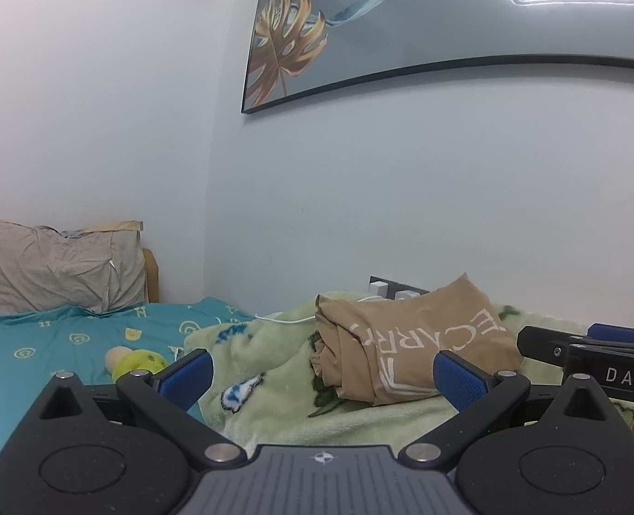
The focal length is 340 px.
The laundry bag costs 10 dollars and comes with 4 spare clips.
What is the range offset of the surface at (179,199) behind the surface at (328,170)?
Approximately 46.3 cm.
Is it the case that the teal patterned sheet near (45,355) lies farther from the camera than the grey pillow near (59,272)? (Y/N)
N.
Which lies at the greater depth: the pale green fleece blanket near (275,410) or the surface at (461,221)?
The surface at (461,221).
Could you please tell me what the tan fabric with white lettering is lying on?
A pale green blanket
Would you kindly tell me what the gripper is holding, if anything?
It isn't holding anything
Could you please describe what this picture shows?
A black gripper with blue pads is in front of a bed with a teal patterned sheet, a grey pillow, a yellow-green toy, a pale green blanket and a folded tan fabric, with a framed picture on the wall above.
Camera-wise, the surface at (352,53) or the surface at (102,207), which is closer?
The surface at (352,53).
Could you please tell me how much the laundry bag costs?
10 dollars
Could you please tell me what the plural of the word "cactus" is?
Cacti or cactuses
